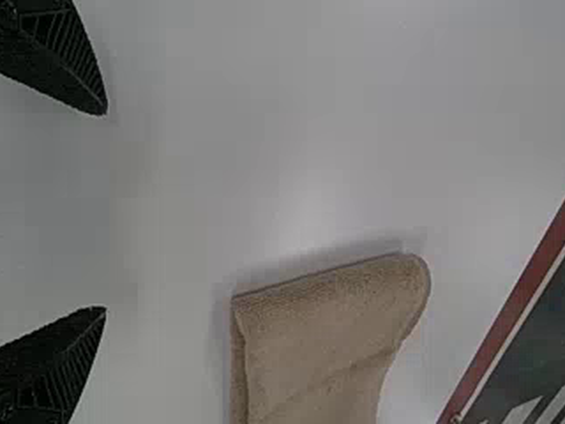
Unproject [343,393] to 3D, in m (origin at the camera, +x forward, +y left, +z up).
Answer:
(0.397, -0.062, -0.186)

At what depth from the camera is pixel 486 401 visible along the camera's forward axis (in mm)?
3437

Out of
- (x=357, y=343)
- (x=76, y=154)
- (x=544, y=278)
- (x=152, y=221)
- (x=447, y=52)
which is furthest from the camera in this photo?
(x=544, y=278)

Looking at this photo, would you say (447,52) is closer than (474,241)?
Yes

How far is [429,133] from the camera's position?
11.92 inches

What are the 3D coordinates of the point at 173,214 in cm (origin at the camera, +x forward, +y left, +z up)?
(23.1, 6.7, -0.2)

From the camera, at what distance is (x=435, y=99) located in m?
0.289

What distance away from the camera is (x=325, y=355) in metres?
0.335

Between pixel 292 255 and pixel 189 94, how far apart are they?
14.5cm

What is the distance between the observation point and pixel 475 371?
9.722ft

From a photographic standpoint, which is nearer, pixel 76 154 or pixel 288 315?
pixel 76 154

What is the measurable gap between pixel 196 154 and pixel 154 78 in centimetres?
4.8

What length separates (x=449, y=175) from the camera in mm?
338

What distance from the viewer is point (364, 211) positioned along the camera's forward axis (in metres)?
0.309

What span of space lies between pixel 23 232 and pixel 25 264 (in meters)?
0.020

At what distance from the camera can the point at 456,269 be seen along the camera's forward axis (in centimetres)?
41.9

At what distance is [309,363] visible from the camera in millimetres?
327

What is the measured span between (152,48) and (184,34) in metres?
0.017

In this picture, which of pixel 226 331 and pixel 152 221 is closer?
pixel 152 221

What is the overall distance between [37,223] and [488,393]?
3978 mm

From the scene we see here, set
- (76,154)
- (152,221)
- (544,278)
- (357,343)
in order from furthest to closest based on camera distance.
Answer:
(544,278)
(357,343)
(152,221)
(76,154)

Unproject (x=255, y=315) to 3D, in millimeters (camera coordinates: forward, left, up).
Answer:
(276, 20, -75)

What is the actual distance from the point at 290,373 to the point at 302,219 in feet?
0.442
